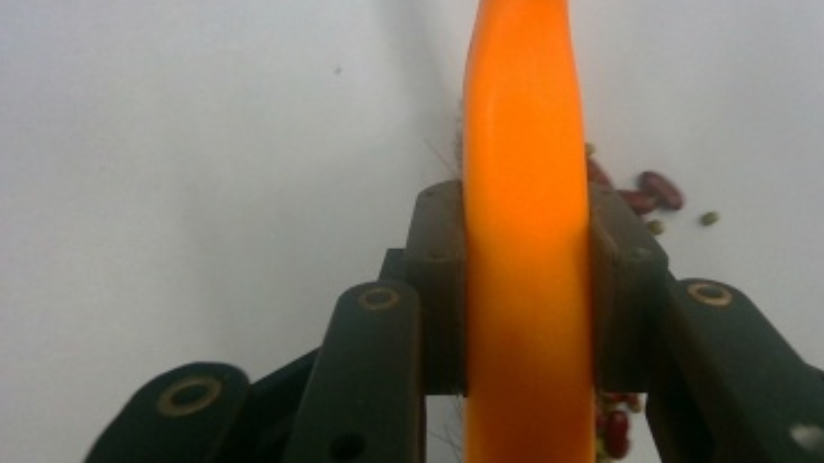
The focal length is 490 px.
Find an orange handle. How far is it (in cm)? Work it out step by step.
Location: (529, 418)
Opposite edges: (466, 228), (585, 228)
Span in the image = 585 − 466 = 119 px
Real span ≈ 2.1 cm
Distance = focal length × real span / span in the image = 490 × 2.1 / 119 = 8.6 cm
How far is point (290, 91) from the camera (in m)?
0.166
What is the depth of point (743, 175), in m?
0.161
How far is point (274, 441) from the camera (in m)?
0.064
